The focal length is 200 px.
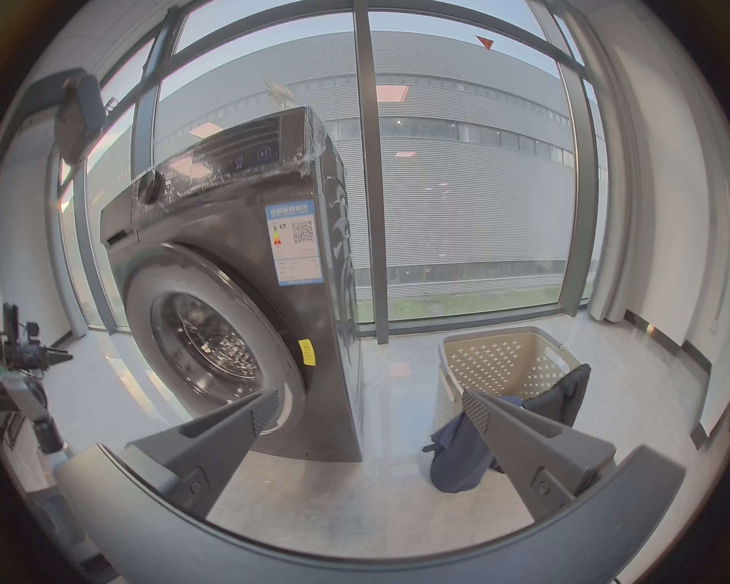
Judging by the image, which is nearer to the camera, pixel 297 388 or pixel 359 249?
pixel 297 388

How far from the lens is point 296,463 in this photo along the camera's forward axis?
1.638ft

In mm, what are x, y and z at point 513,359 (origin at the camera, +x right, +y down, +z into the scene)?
(510, 232, 562)

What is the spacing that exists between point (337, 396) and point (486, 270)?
3.769ft

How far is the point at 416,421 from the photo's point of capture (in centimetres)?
63.2

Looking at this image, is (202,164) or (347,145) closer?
(202,164)

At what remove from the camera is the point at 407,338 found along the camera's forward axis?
111.5cm

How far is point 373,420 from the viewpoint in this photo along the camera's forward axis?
2.145ft

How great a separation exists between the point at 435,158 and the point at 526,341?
0.936 m

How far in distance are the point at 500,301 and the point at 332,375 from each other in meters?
1.303

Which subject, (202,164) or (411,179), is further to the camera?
(411,179)

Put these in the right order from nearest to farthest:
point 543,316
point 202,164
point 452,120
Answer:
1. point 202,164
2. point 452,120
3. point 543,316

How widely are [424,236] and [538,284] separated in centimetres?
96.9

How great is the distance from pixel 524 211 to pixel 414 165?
2.442 feet

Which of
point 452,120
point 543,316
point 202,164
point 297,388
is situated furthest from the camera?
point 543,316

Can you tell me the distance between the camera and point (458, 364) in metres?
0.570

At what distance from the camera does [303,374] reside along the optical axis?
13.25 inches

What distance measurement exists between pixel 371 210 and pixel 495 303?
3.363 feet

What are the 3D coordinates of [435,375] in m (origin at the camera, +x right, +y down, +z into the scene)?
(0.318, 0.382, 0.829)

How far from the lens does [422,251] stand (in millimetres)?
1060

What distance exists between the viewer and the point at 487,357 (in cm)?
56.2

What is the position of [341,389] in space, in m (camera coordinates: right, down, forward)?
(-0.044, 0.186, 0.350)

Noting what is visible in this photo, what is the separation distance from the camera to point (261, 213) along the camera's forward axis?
23.0 centimetres
